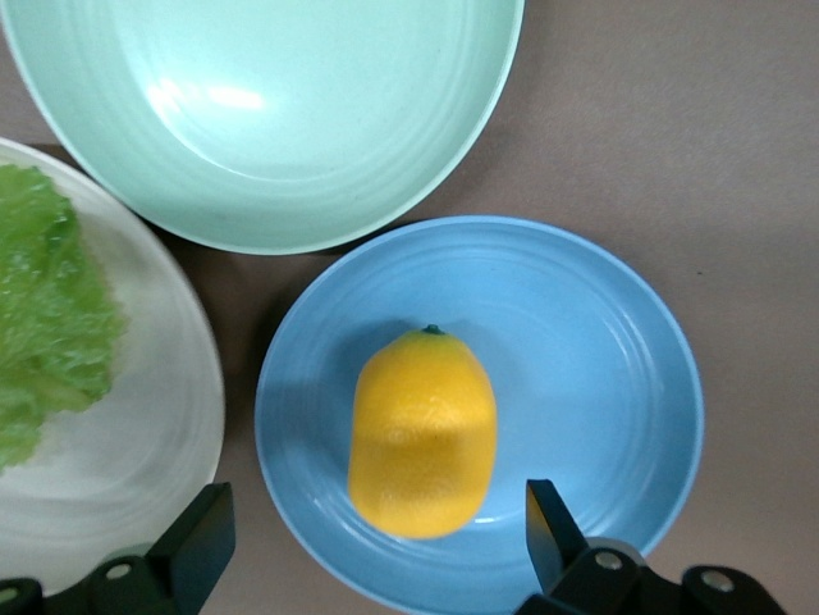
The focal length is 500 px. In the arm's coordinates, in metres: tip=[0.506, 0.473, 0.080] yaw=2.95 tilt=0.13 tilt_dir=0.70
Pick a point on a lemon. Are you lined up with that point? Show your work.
Lemon: pixel (425, 415)
Spot straight below the gripper: (386, 462)
Offset right in the picture: about 0.014 m
Offset up in the picture: about 0.017 m
Picture right, in the arm's axes = (cos(yaw), sin(yaw)) = (cos(2.95), sin(2.95)) = (-0.982, 0.190)
Picture up, in the arm's axes = (-sin(yaw), cos(yaw)) = (-0.190, -0.982)
Move = offset right * picture right + offset up * picture up = 0.014 * (-0.982, 0.190) + 0.017 * (-0.190, -0.982) = (-0.017, -0.014) m
Goal = tip + move = (0.506, 0.473) + (-0.017, -0.014) = (0.489, 0.459) m
Distance to move = sqrt((-0.017)^2 + (-0.014)^2) = 0.022 m
Lined up (within 0.02 m)? 0.022 >= 0.02, so no
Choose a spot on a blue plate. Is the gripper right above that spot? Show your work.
Blue plate: pixel (584, 352)
Spot straight below the gripper: (386, 462)
Offset right in the picture: about 0.084 m
Offset up in the picture: about 0.024 m
Picture right, in the arm's axes = (cos(yaw), sin(yaw)) = (cos(2.95), sin(2.95)) = (-0.982, 0.190)
Picture up, in the arm's axes = (-sin(yaw), cos(yaw)) = (-0.190, -0.982)
Move = offset right * picture right + offset up * picture up = 0.084 * (-0.982, 0.190) + 0.024 * (-0.190, -0.982) = (-0.087, -0.008) m
Goal = tip + move = (0.506, 0.473) + (-0.087, -0.008) = (0.419, 0.465) m
Distance to move = sqrt((-0.087)^2 + (-0.008)^2) = 0.087 m
Lined up (within 0.02 m)? 0.087 >= 0.02, so no
